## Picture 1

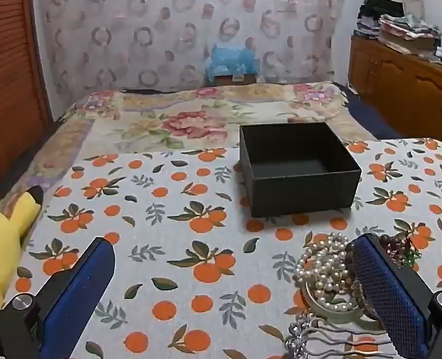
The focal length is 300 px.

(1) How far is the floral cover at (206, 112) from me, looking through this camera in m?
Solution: 1.32 m.
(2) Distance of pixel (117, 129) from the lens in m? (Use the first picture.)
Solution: 1.18 m.
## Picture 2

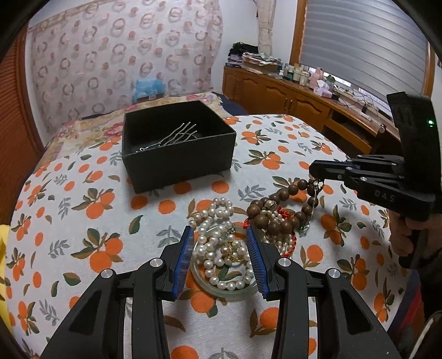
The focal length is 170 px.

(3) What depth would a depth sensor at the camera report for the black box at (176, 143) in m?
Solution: 0.16 m.
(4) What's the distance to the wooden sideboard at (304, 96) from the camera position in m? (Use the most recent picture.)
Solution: 1.11 m.
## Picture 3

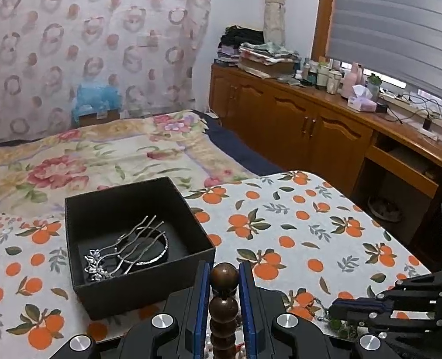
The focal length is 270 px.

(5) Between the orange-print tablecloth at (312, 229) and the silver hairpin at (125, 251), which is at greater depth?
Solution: The orange-print tablecloth.
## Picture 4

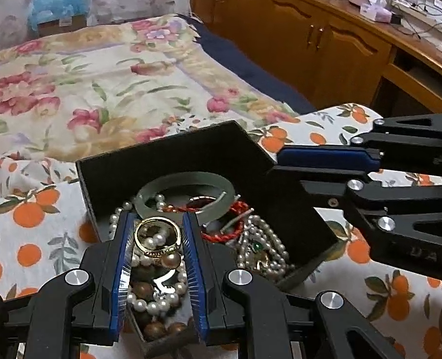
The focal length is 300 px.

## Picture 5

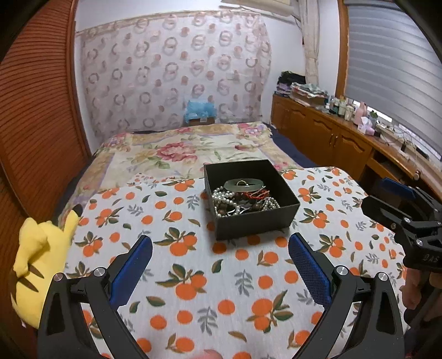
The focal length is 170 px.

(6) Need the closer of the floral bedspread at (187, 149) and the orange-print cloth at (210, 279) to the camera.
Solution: The orange-print cloth.
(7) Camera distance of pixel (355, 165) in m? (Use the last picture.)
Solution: 1.04 m.
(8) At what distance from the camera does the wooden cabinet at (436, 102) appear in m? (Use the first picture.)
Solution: 1.26 m.
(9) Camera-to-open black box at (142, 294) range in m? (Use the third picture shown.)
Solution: 0.21 m.
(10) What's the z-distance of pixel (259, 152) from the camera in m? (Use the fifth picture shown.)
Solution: 1.06 m.
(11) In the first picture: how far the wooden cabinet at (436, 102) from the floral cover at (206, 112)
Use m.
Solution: 1.25 m.
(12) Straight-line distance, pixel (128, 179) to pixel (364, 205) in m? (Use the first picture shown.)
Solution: 0.32 m.
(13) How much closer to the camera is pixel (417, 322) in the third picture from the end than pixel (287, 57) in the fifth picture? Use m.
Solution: 1.48 m.
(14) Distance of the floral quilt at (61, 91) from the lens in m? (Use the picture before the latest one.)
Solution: 0.79 m.
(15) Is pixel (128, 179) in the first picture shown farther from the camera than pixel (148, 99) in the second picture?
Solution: No.
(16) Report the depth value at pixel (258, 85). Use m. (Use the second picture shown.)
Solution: 1.48 m.
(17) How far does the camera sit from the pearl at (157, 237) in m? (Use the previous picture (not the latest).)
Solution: 0.18 m.
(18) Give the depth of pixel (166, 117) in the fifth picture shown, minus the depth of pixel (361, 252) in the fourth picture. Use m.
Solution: 1.62 m.
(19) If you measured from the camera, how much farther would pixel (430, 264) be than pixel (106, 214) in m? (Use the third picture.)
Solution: 0.35 m.
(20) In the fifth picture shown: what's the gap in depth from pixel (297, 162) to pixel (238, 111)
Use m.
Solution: 0.98 m.
